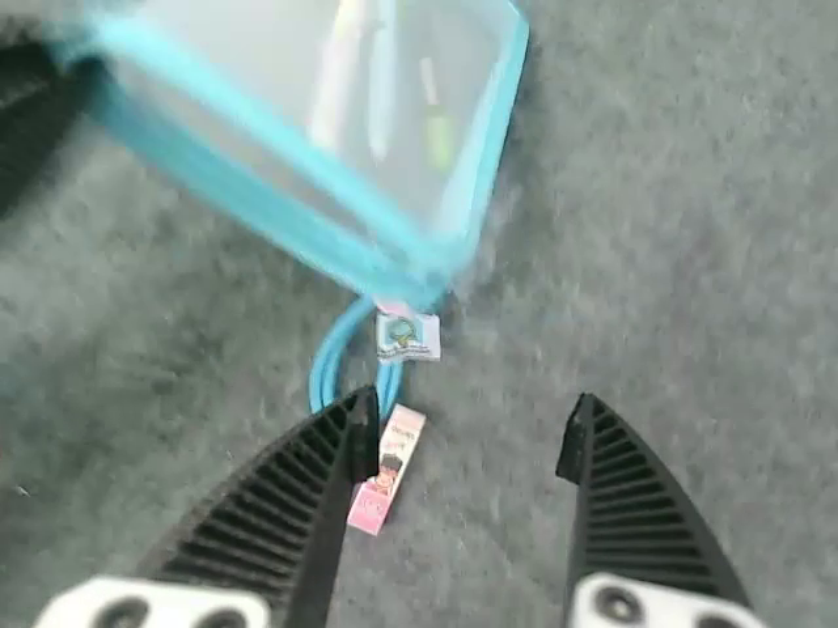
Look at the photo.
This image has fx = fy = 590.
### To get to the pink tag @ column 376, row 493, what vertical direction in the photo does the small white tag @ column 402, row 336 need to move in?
down

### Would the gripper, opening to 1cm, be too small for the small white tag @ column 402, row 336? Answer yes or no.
yes

